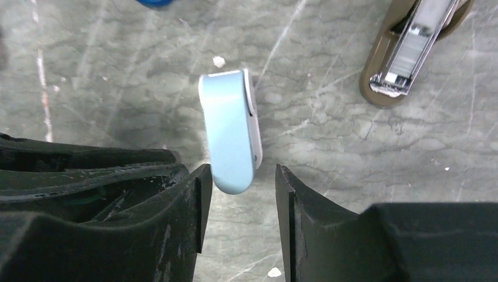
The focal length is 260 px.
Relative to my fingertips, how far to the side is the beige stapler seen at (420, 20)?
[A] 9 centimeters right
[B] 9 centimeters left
[A] 9 centimeters right
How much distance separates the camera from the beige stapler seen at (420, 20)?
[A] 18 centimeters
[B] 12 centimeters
[B] 12 centimeters
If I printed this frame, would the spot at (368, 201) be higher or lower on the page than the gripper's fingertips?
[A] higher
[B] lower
[B] lower
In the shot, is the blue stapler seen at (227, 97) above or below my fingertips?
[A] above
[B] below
[A] above
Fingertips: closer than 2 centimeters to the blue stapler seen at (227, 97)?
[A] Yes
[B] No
[B] No
